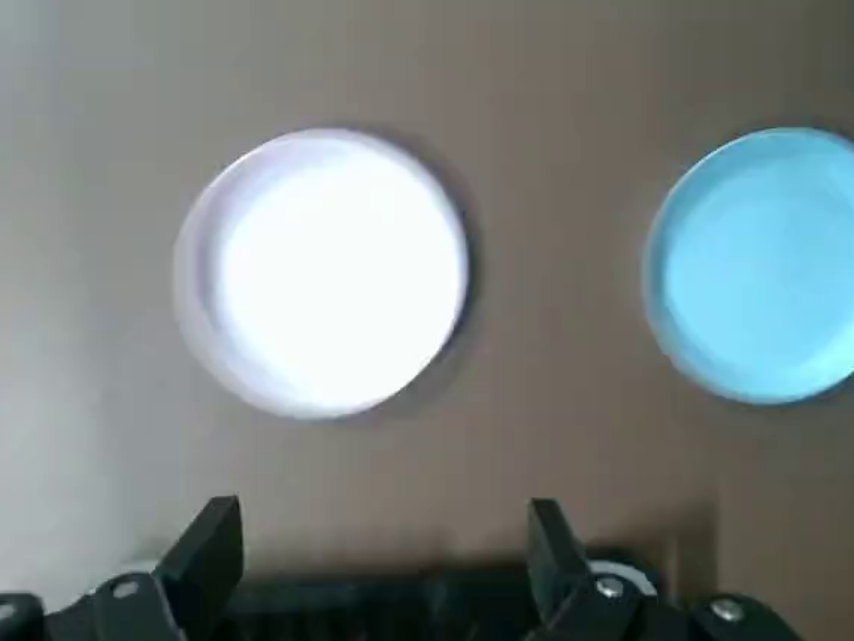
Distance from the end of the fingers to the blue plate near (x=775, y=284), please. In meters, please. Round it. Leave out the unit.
0.38
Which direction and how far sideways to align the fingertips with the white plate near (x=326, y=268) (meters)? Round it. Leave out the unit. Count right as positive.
-0.06
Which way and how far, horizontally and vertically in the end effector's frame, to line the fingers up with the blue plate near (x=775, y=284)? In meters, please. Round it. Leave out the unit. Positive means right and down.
(0.26, -0.04)
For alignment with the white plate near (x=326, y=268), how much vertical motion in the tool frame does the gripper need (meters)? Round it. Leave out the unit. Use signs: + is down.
-0.05
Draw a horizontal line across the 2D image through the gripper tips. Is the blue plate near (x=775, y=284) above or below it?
above
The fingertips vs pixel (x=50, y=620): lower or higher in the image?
higher
